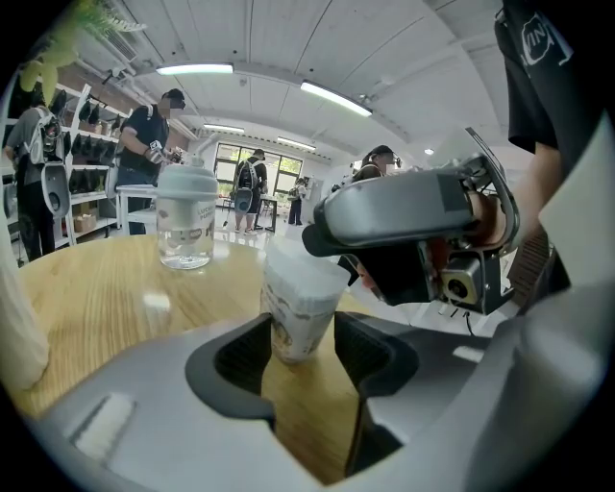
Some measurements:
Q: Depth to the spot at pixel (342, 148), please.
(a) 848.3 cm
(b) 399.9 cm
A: (b) 399.9 cm
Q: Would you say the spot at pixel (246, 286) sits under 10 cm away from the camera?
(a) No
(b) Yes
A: (a) No
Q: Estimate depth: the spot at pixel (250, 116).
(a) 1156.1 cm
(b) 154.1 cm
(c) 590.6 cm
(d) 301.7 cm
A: (d) 301.7 cm
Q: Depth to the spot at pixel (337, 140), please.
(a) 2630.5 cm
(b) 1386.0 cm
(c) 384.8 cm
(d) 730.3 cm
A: (c) 384.8 cm
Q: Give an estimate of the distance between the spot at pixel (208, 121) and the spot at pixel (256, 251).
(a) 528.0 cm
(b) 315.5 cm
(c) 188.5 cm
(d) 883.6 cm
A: (a) 528.0 cm
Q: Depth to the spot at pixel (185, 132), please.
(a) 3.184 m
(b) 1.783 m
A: (a) 3.184 m
